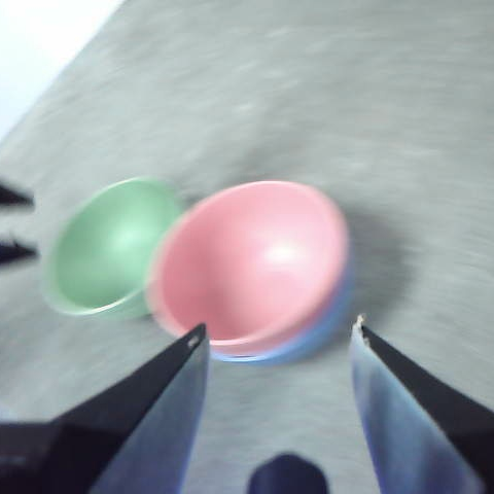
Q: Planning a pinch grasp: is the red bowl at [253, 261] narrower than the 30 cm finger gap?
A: Yep
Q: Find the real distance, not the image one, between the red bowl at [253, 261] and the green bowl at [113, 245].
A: 17.9 cm
